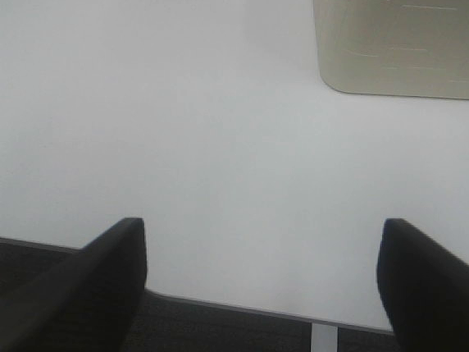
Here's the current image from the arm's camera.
Measured at the fingertips, my distance to the beige rectangular bin at 409,32 is 314 mm.
